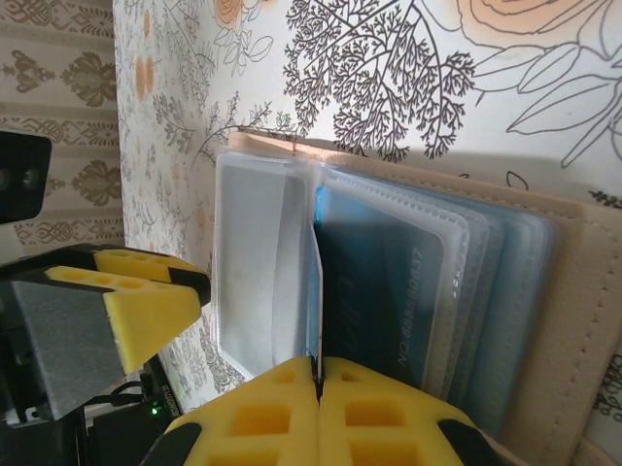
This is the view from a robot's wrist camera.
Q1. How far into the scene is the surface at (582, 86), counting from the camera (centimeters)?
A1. Around 6.3 centimeters.

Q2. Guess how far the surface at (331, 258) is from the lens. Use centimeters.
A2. The surface at (331, 258) sits about 11.2 centimeters away.

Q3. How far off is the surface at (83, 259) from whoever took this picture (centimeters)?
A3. That's 19.8 centimeters.

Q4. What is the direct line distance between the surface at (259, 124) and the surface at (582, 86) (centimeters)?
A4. Best guess: 12.2 centimeters.

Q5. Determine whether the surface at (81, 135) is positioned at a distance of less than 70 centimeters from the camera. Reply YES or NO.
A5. YES

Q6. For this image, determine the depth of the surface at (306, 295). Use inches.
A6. About 5.0 inches.

